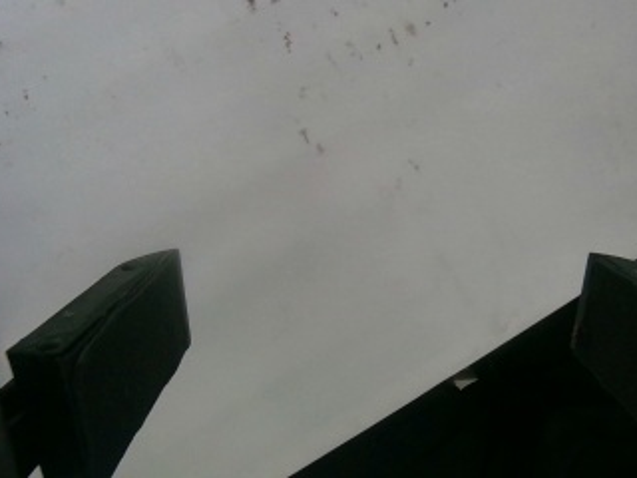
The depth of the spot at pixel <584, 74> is 9.3 inches.
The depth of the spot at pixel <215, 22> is 8.0 inches.
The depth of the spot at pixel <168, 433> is 9.1 inches.
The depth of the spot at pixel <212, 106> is 8.2 inches.
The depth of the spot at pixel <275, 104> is 8.4 inches.
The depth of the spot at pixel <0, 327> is 8.3 inches.
